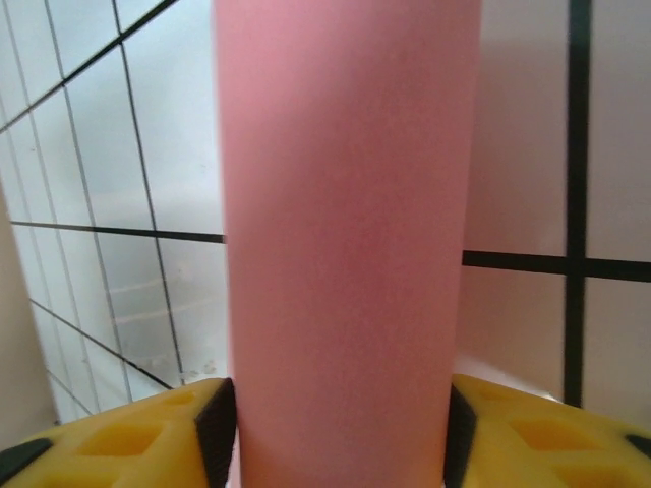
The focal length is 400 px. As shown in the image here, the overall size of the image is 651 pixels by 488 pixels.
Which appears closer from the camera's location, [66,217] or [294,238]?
[294,238]

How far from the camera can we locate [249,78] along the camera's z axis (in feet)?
0.207

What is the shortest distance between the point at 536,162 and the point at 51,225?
40.9 cm

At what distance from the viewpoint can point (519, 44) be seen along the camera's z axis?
0.272ft

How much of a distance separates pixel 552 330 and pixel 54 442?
0.325ft

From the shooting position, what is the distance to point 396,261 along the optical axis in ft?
0.207

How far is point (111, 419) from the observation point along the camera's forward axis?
0.230 ft

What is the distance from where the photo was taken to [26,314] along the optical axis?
534 mm

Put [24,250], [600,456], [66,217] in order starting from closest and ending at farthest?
[600,456] < [66,217] < [24,250]

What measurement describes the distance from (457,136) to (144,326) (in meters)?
0.250

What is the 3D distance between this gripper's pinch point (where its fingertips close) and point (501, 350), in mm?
43

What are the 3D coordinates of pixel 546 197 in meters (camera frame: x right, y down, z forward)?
(0.048, -0.011, 0.086)

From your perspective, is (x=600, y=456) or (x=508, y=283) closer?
(x=600, y=456)

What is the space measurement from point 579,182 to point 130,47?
205 mm

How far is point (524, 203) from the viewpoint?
0.089 meters

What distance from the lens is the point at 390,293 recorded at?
0.064m

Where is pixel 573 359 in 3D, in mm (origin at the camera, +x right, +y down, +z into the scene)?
(55, 25, 89)

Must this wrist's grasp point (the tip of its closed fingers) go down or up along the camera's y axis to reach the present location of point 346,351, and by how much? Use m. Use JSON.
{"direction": "up", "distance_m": 0.017}

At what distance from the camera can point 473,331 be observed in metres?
0.104

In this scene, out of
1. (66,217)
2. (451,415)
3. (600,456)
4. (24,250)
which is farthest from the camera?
(24,250)

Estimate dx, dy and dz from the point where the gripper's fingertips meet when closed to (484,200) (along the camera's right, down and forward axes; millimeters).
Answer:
(36, -46, 2)

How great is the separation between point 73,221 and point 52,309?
18.0 centimetres

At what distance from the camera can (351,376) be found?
0.067 meters

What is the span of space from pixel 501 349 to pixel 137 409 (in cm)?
8.3

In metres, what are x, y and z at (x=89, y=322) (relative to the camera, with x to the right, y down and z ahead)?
(-0.205, 0.065, 0.346)

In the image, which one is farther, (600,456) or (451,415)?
(451,415)

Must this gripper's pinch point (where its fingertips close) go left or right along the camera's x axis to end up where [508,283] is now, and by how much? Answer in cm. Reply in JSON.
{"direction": "right", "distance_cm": 4.1}
